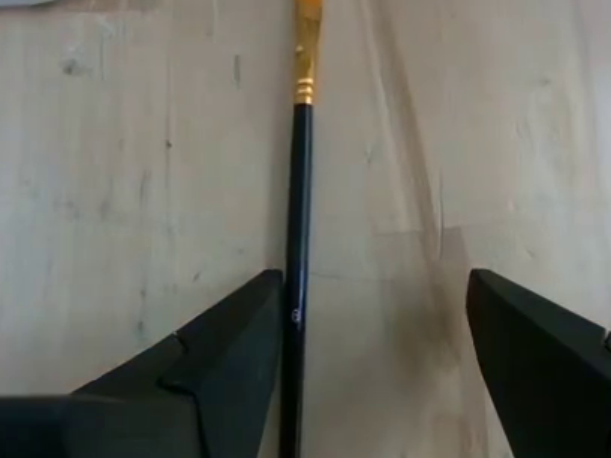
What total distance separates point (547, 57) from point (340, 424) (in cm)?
9.6

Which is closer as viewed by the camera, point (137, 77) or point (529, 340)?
point (529, 340)

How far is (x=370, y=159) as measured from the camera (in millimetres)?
105

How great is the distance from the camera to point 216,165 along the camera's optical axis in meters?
0.103

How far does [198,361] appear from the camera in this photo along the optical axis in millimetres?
68

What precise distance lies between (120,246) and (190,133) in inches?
1.07

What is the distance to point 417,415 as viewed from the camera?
0.098m

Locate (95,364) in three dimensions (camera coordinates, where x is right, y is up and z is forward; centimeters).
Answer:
(-4.0, -2.6, 9.6)

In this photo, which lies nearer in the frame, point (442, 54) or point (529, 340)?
point (529, 340)

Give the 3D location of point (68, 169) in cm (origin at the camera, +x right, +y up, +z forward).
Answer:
(-4.8, 1.2, 10.2)

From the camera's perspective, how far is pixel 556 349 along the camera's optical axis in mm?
72

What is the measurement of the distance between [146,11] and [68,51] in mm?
19

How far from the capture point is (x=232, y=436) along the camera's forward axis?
0.236ft

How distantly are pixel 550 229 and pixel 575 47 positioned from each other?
47mm

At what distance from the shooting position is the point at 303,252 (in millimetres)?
101

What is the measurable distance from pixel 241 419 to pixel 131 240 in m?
0.045

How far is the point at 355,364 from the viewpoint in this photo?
0.326 ft

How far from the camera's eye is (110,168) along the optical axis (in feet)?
0.335

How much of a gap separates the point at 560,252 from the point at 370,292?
44 mm

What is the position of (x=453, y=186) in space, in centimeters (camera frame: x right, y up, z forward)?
(3.3, 0.9, 10.5)
